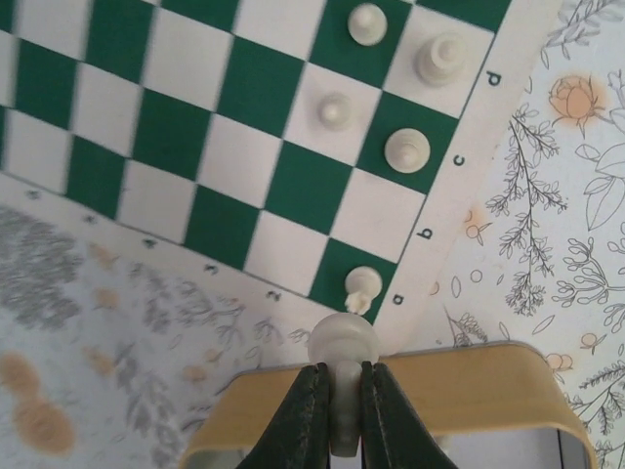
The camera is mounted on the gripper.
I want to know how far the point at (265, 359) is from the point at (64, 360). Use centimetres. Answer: 13.6 centimetres.
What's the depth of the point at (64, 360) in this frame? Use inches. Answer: 11.0 inches.
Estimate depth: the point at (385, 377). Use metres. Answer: 0.081 metres.
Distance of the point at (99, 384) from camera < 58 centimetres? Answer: Yes.
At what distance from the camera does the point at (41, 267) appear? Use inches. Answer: 10.3 inches.
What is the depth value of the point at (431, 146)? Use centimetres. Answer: 19.1 centimetres.
